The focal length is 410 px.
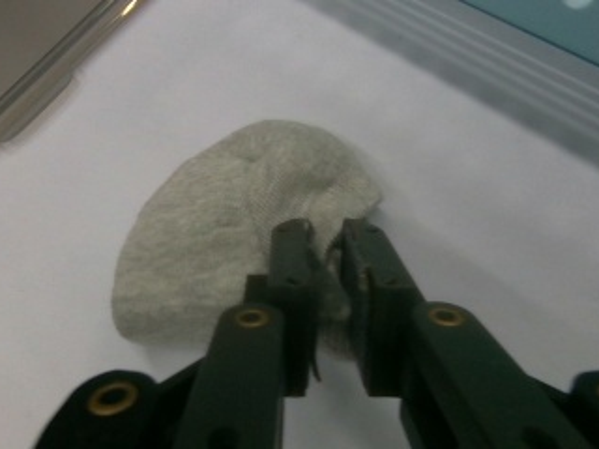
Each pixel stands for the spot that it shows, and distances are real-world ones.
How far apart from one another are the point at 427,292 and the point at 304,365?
0.06m

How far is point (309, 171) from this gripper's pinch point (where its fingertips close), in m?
0.02

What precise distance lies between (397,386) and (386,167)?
0.08m

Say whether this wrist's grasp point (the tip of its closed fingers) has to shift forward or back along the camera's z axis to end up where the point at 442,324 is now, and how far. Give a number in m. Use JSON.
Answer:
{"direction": "back", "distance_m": 0.046}

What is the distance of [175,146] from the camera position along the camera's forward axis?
154 mm

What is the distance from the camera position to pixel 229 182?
11.7 cm

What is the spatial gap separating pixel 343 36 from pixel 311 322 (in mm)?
126

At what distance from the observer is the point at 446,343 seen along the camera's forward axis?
0.06m

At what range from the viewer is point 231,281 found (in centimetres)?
10.7

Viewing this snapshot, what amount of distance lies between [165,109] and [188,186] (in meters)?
0.05

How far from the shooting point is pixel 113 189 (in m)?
0.15

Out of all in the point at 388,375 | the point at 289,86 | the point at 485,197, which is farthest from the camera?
the point at 289,86

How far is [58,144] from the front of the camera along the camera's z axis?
0.16 metres

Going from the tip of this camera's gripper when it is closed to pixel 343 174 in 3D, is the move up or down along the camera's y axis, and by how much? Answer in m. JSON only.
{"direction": "up", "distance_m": 0.023}

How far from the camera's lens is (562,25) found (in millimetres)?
135

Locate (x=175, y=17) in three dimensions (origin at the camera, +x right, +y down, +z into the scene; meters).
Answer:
(-0.055, -0.092, 0.178)

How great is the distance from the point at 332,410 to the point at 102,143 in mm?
131

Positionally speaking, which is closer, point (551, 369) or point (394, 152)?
point (551, 369)

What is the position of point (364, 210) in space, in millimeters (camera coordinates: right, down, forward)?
(18, -4, 116)

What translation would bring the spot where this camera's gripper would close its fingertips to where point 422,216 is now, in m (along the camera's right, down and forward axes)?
(0.034, -0.011, 0.019)

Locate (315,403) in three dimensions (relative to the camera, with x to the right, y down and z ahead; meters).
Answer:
(0.004, 0.051, 0.117)

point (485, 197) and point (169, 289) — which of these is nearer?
point (169, 289)

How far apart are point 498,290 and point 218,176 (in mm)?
89

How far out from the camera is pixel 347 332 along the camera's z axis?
92 mm

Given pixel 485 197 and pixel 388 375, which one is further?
pixel 485 197

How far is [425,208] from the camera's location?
13.2cm

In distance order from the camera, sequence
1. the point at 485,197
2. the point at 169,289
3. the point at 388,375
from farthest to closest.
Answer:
the point at 485,197 → the point at 169,289 → the point at 388,375
